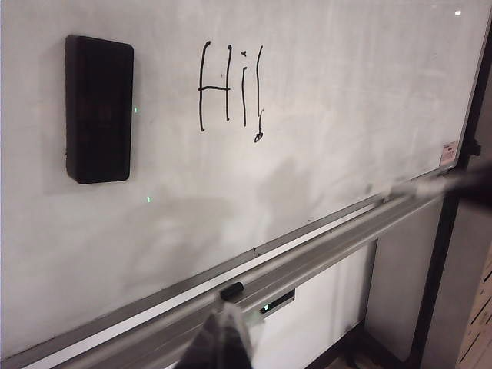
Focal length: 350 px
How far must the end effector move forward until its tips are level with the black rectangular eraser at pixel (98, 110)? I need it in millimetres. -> Only counting the approach direction, the black rectangular eraser at pixel (98, 110) is forward of the fingertip plane by 233 mm.
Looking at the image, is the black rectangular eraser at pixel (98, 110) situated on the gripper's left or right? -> In the photo, the black rectangular eraser at pixel (98, 110) is found to the left of the gripper.
